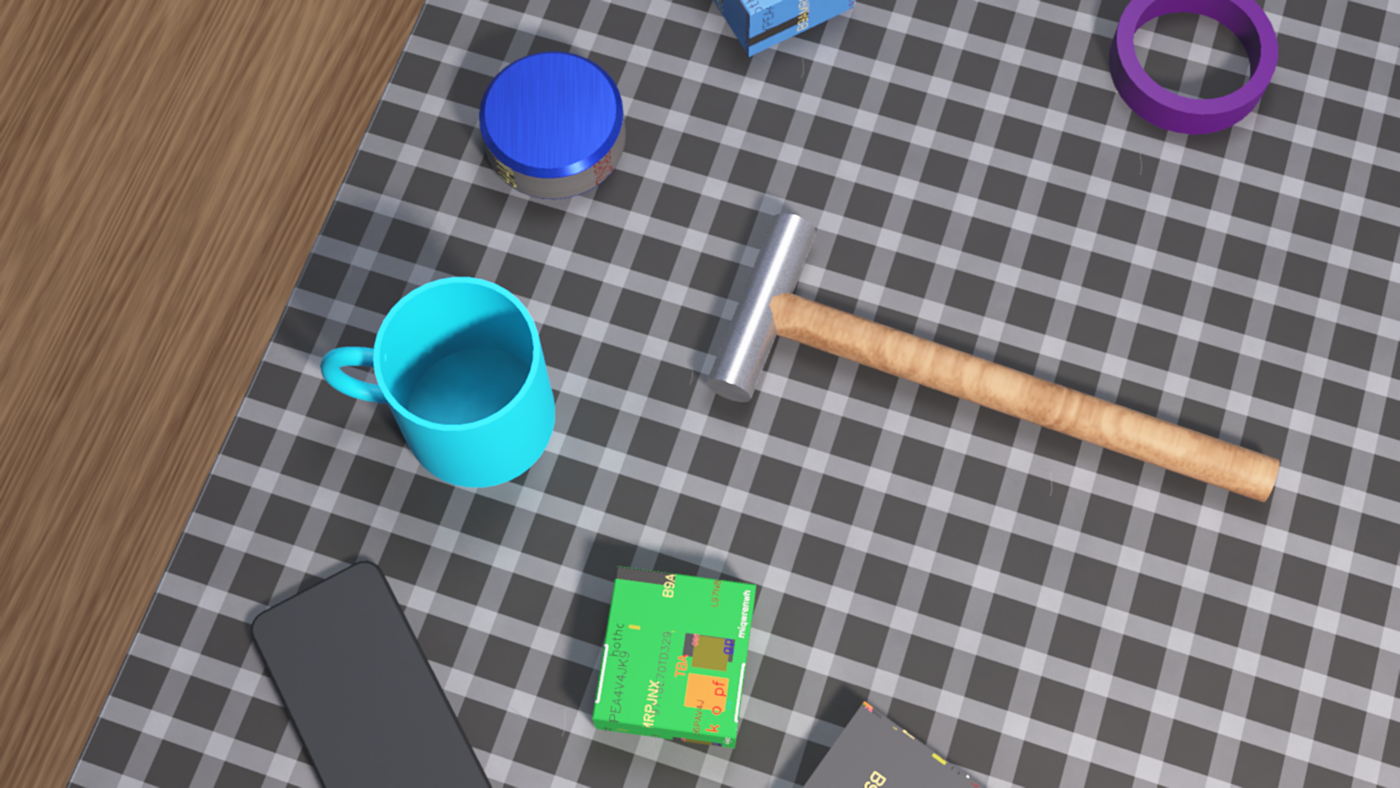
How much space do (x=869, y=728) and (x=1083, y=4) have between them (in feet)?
1.564

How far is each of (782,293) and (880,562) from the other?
162 millimetres

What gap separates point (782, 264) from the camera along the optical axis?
3.346ft

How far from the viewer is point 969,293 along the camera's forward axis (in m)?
1.041

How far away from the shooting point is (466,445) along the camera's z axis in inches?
36.83

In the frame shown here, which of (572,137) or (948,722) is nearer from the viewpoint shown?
(948,722)

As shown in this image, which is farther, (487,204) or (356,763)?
(487,204)

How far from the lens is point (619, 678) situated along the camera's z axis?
36.64 inches

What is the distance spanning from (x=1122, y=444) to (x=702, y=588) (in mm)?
246

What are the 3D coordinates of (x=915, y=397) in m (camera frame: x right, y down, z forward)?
(0.123, 0.002, 1.018)

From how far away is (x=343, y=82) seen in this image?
1.976 meters

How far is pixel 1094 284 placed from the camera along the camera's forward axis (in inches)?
41.02

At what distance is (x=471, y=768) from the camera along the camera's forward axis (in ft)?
3.075

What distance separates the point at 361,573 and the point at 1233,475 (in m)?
0.478

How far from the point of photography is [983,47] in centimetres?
110.0

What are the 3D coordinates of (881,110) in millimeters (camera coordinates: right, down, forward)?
(110, -172, 1085)

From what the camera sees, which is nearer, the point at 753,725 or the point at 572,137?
the point at 753,725
